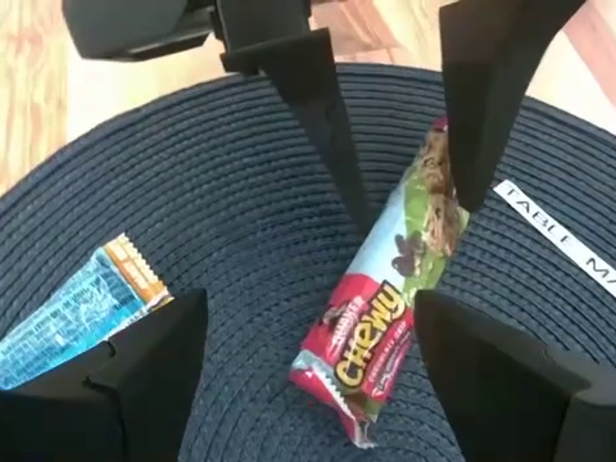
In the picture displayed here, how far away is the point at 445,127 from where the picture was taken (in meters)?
0.18

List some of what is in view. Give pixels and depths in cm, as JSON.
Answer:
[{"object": "blue-wrapped bar", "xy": [53, 320], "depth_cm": 14.7}]

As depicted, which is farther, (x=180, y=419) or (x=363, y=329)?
(x=363, y=329)

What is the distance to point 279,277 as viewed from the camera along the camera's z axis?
0.17 m

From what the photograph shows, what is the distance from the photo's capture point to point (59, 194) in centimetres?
17.0

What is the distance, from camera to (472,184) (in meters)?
0.16

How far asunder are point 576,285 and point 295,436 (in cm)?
12.8

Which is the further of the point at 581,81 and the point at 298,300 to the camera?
the point at 581,81

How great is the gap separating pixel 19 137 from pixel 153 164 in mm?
65

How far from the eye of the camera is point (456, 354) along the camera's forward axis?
0.09 metres

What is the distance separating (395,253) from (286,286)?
0.144 feet

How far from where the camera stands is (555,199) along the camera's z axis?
19.4cm

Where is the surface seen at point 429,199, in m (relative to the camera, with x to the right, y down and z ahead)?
(0.045, -0.012, 0.161)

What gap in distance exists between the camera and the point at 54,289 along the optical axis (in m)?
0.15

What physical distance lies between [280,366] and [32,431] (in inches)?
4.63

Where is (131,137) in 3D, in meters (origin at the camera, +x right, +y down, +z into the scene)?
(-0.081, -0.043, 0.185)

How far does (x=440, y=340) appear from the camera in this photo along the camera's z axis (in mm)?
94

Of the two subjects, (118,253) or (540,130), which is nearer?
(118,253)
